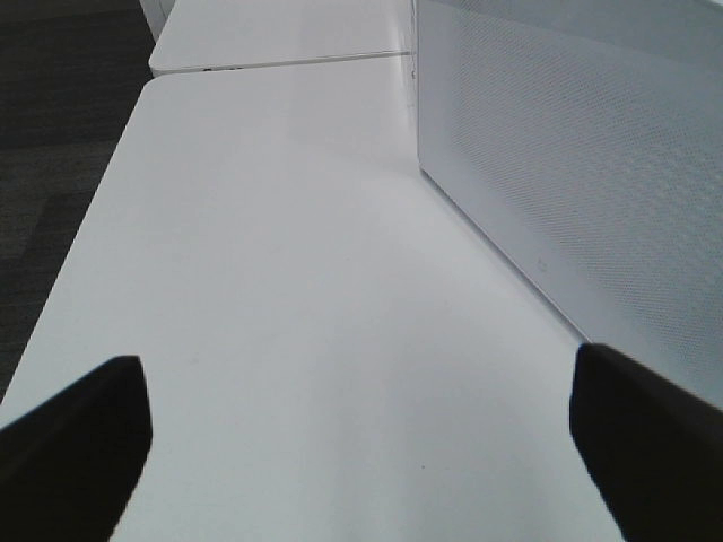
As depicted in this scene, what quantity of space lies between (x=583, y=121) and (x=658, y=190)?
0.057 metres

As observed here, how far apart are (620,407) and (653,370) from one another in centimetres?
27.8

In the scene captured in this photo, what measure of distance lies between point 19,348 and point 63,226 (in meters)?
0.396

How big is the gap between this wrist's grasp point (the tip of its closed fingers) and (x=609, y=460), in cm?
5.0

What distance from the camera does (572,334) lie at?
0.413 m

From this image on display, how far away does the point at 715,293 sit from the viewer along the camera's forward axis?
0.277 m

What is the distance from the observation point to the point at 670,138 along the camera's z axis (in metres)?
0.266

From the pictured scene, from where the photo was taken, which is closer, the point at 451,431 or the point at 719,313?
the point at 719,313

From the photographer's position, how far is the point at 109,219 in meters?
0.545

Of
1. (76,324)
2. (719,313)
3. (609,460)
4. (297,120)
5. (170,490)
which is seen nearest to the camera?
(609,460)

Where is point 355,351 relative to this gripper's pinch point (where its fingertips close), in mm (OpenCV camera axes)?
(-3, 47, 299)

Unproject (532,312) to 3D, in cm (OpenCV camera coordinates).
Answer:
(13.3, 5.0, 42.9)

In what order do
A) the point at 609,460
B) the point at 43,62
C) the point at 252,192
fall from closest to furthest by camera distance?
the point at 609,460 → the point at 252,192 → the point at 43,62

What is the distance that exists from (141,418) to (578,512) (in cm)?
30.3

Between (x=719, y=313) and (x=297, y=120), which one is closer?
(x=719, y=313)

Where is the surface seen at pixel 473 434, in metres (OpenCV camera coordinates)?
(0.075, 0.124, 0.369)

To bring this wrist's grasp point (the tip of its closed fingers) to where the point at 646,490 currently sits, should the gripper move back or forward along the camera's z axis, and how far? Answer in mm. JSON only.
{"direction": "back", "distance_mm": 26}

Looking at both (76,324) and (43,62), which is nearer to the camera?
(76,324)

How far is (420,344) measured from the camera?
0.418 metres

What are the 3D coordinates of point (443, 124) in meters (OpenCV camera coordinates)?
(0.071, -0.102, 0.469)

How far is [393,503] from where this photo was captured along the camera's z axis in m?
0.345

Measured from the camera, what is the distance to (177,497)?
36.0 centimetres

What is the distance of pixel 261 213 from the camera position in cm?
53.0

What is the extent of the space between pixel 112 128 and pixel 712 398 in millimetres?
1930

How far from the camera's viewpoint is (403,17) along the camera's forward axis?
761 millimetres

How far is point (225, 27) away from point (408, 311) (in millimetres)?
550

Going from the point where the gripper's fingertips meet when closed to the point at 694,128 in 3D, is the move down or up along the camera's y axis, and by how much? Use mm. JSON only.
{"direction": "up", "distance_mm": 85}
